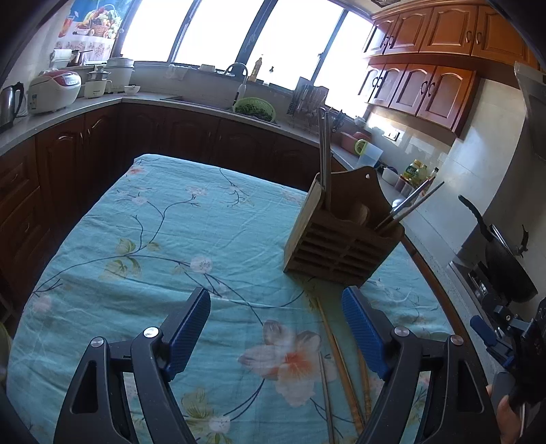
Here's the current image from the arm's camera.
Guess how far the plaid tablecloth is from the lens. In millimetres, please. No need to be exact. no plaid tablecloth visible
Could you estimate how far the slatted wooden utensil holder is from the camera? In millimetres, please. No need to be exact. 299
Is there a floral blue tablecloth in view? yes
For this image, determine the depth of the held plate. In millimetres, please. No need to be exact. not in view
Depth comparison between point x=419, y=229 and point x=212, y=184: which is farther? point x=419, y=229
